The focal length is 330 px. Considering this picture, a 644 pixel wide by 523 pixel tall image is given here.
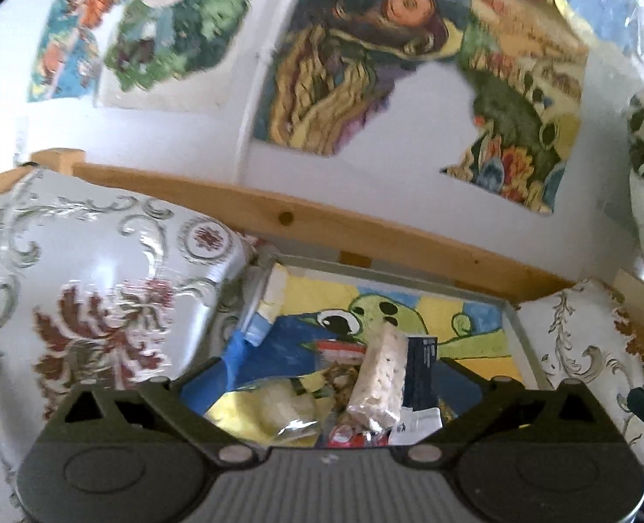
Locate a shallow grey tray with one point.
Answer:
(519, 328)

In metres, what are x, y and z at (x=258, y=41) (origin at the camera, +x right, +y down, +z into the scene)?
(-0.096, -0.330, 0.396)

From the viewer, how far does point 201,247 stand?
33.7cm

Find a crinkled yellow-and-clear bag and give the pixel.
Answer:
(276, 410)

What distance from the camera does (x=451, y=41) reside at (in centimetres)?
38.6

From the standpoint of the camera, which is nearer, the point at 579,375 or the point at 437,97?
the point at 579,375

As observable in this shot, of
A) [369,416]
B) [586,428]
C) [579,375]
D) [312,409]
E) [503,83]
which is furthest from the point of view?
[503,83]

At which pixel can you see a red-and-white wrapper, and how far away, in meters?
(350, 436), 0.233 meters

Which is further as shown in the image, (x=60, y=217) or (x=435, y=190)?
(x=435, y=190)

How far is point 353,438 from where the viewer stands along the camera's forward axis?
0.232 m

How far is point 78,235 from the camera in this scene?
10.25 inches

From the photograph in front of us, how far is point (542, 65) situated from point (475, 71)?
0.483 ft

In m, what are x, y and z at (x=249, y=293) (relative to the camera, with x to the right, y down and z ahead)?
(-0.081, 0.035, 0.350)

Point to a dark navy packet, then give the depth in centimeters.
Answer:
(420, 371), 29.7 centimeters

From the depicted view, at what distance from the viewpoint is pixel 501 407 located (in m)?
0.070

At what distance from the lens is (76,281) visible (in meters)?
0.242

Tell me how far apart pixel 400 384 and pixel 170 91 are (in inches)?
20.24

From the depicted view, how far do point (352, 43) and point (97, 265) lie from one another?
0.439 meters

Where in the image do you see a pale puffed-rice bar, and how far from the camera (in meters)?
(380, 380), 0.254 meters

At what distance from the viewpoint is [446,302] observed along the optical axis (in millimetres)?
428

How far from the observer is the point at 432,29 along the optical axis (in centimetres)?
38.2

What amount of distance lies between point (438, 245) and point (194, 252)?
1.055 feet
